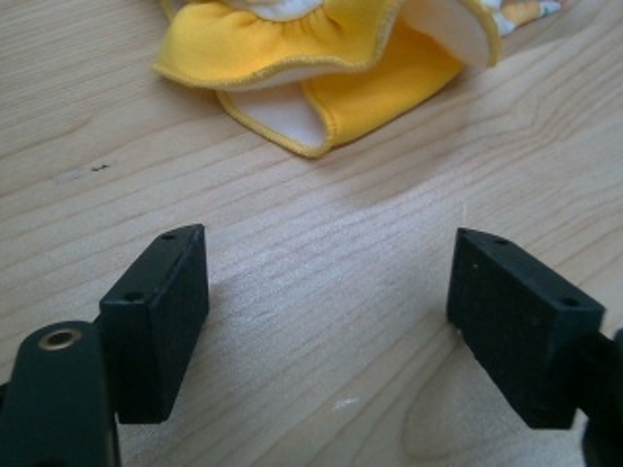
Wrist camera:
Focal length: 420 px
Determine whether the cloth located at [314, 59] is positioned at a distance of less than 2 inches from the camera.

Nope

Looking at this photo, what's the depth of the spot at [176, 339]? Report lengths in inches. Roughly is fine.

3 inches

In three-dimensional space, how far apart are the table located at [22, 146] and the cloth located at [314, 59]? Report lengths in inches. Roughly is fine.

4 inches

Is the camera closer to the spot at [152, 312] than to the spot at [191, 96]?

Yep

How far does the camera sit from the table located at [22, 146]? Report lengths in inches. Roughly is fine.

5 inches

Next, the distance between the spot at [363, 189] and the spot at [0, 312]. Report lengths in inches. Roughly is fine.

4 inches

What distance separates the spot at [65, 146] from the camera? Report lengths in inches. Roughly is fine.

5 inches

